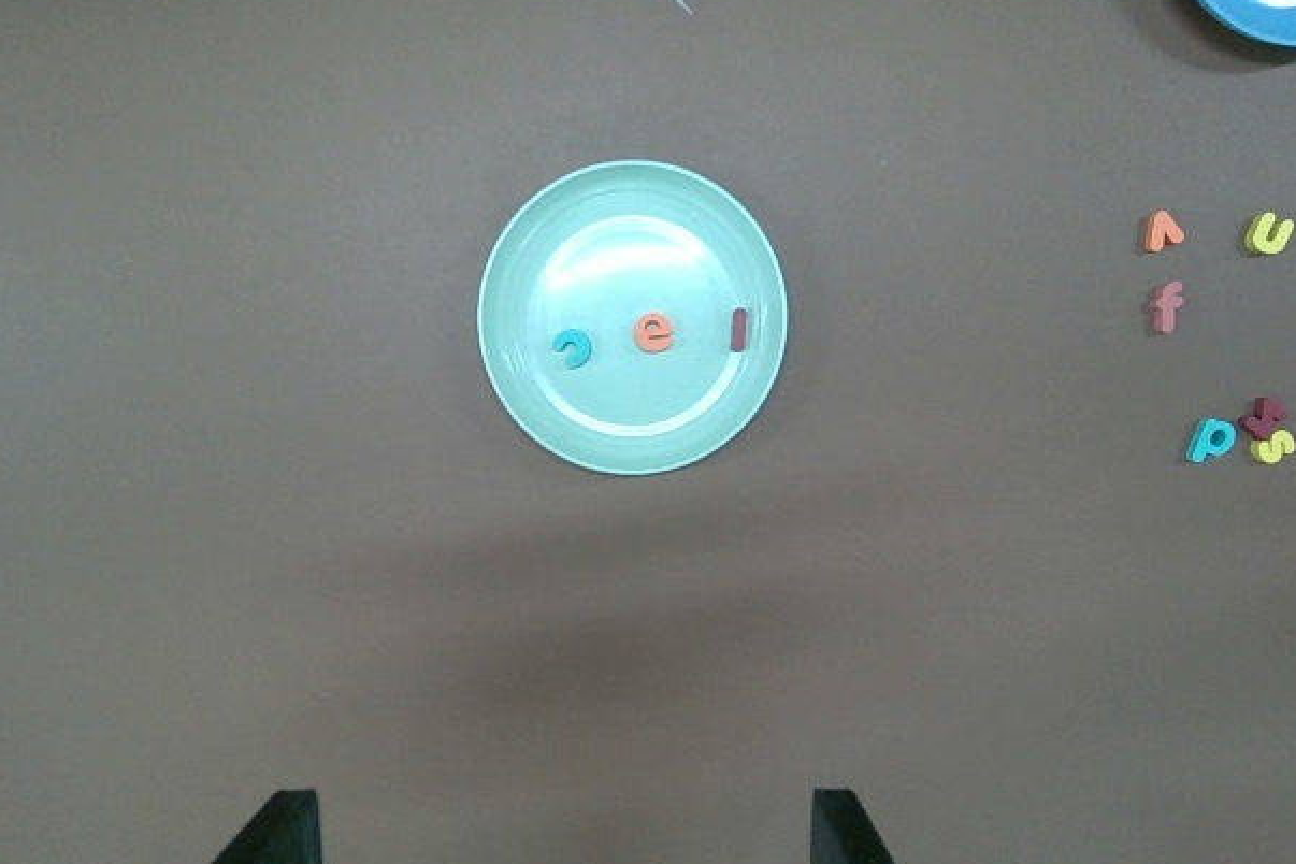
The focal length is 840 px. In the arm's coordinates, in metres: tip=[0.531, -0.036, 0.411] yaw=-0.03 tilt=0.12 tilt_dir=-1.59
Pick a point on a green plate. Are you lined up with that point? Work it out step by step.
Green plate: at (630, 317)
Where the gripper would land: (605, 461)
Error right in the picture ≈ 0.018 m
Error up in the picture ≈ 0.093 m
Picture right, in the arm's axes = (cos(yaw), sin(yaw)) = (cos(-0.03), sin(-0.03)) = (1.000, -0.030)
Picture up, in the arm's axes = (-sin(yaw), cos(yaw)) = (0.030, 1.000)
Move = error right · picture right + error up · picture up = 0.018 · (1.000, -0.030) + 0.093 · (0.030, 1.000) = (0.021, 0.092) m
New position = tip + move = (0.531, -0.036) + (0.021, 0.092) = (0.552, 0.056) m
Length of the move = √(0.021² + 0.092²) = 0.094 m
Lined up (within 0.02 m)? 0.094 ≥ 0.02, so no
